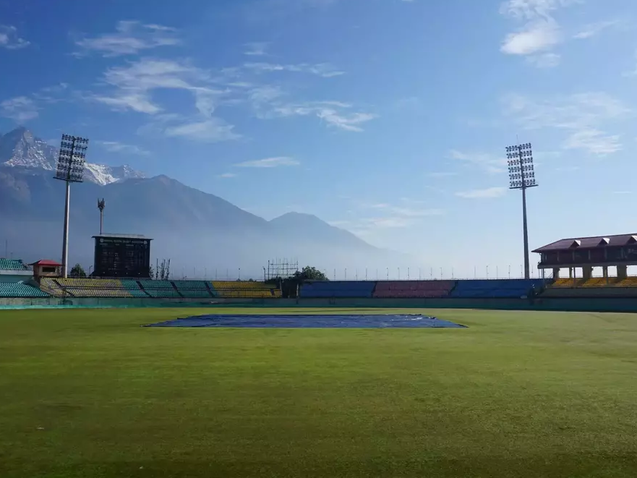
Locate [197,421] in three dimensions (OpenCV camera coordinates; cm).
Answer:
(-185, 281, 847)

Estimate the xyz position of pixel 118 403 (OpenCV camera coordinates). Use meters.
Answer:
(-3.57, 2.93, 9.84)

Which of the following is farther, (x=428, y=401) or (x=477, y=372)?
(x=477, y=372)

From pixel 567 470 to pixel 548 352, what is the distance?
12.8 m

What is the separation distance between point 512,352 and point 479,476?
1293 cm

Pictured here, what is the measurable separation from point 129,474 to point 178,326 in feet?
84.9

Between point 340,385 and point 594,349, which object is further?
point 594,349

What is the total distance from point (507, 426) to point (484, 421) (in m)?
0.37

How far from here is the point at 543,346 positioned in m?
20.3

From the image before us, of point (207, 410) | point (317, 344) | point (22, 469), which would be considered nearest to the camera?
point (22, 469)

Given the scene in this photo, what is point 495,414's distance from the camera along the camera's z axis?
29.6 feet

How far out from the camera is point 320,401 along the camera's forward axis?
33.0ft

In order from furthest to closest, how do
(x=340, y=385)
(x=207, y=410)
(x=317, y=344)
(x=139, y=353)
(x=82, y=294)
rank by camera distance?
(x=82, y=294), (x=317, y=344), (x=139, y=353), (x=340, y=385), (x=207, y=410)

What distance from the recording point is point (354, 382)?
39.8 feet

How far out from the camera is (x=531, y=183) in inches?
3105

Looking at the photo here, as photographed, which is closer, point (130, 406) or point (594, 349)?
point (130, 406)

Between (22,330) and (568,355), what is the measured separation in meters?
24.8

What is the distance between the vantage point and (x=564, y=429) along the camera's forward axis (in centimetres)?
805

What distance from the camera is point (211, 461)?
6.59m

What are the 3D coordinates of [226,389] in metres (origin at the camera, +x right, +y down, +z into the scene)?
(-1.87, 3.07, 11.25)

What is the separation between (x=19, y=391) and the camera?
10.9 m

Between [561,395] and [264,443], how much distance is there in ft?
20.6

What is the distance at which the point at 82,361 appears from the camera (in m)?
15.6
